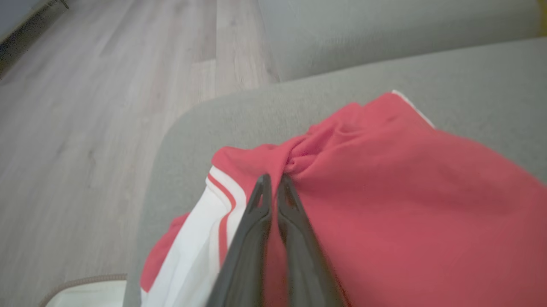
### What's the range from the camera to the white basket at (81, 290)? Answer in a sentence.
The camera is separated from the white basket at (81, 290) by 394 millimetres.

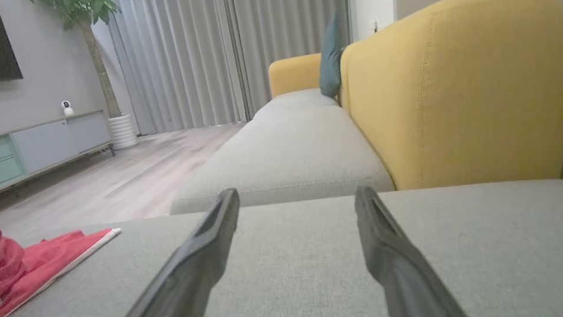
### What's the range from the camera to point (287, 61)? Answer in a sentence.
The camera is separated from point (287, 61) by 2915 millimetres.

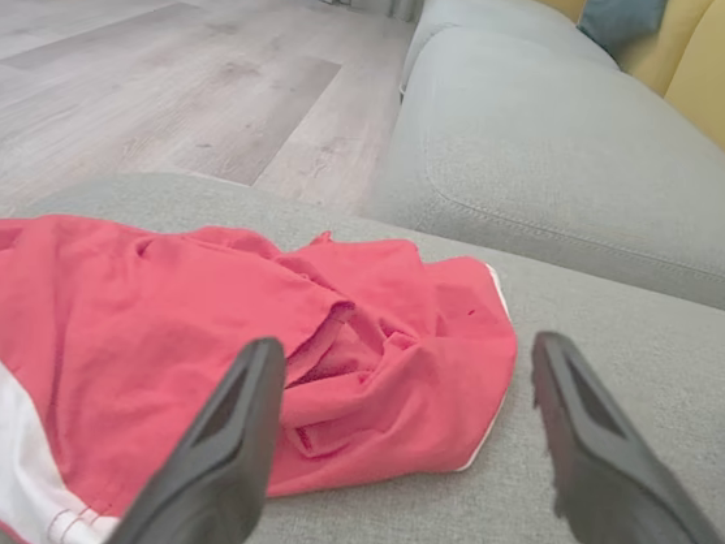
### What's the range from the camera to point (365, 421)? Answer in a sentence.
The camera is separated from point (365, 421) by 242 millimetres.

